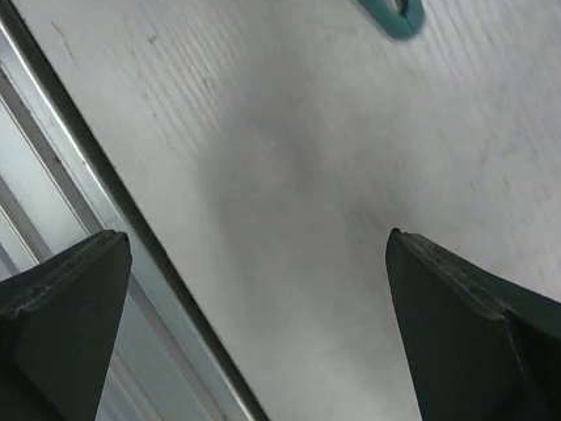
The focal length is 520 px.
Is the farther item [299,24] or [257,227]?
[257,227]

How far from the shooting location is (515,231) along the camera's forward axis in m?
0.200

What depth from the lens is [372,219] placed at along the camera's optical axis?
0.204 meters

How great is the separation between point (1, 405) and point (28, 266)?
162mm

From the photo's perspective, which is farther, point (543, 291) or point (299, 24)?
point (543, 291)

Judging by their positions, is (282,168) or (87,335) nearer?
(87,335)

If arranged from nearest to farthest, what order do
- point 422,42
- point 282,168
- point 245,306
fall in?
point 422,42 < point 282,168 < point 245,306

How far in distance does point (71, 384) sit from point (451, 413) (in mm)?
78

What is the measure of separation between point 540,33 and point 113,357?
217 mm

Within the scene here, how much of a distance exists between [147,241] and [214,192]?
3.9 cm

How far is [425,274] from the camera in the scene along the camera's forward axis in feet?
0.392

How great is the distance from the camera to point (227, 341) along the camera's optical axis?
0.748ft

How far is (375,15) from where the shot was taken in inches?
6.72

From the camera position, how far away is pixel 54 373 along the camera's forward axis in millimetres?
100

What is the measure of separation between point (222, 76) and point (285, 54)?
0.025 meters

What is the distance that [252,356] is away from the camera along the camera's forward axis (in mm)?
229

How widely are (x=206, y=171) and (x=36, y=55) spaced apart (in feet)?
0.270

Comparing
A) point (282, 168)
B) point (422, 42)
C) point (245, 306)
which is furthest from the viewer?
point (245, 306)

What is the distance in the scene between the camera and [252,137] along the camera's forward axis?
197mm

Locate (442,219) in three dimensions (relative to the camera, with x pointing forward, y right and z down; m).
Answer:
(0.201, 0.062, 0.003)

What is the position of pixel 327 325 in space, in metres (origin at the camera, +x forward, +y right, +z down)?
(0.221, 0.019, 0.048)

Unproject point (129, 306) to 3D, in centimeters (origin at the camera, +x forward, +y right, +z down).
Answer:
(22.8, -6.7, 4.2)

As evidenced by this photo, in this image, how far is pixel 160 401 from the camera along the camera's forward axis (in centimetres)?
24.3
